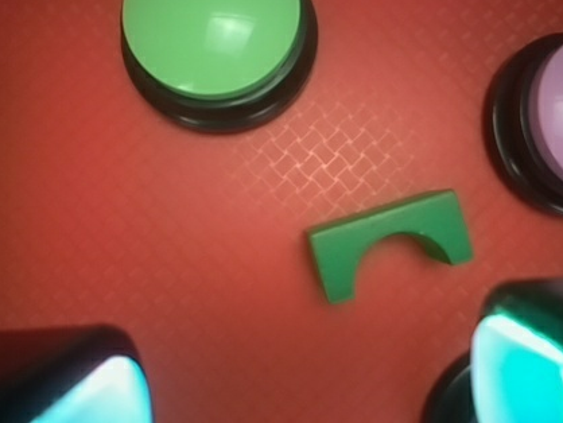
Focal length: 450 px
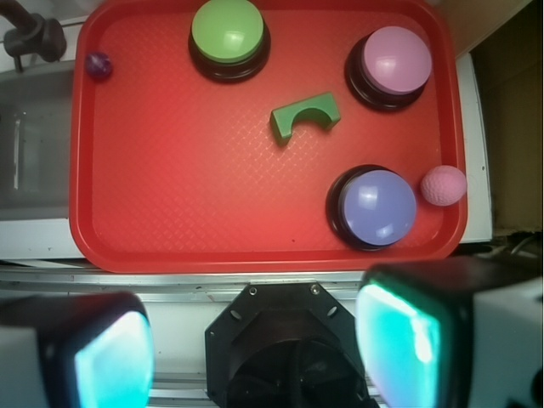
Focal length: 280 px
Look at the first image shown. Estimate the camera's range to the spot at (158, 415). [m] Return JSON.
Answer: {"answer_m": 0.201}
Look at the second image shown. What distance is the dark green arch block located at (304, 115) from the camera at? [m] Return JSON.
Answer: {"answer_m": 0.274}
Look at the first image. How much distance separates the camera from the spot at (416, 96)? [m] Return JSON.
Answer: {"answer_m": 0.200}
